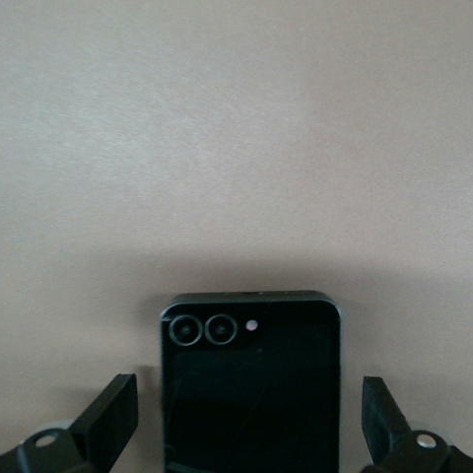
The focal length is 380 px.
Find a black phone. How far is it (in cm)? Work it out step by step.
Location: (250, 359)
Edge pixels: (163, 381), (339, 381)
Span in the image = 339 - 163 = 176 px
Real span ≈ 6.6 cm
Distance from the camera = focal length × real span / span in the image = 380 × 6.6 / 176 = 14.2 cm
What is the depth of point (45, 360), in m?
0.157
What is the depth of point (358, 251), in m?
0.166
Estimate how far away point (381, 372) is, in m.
0.171
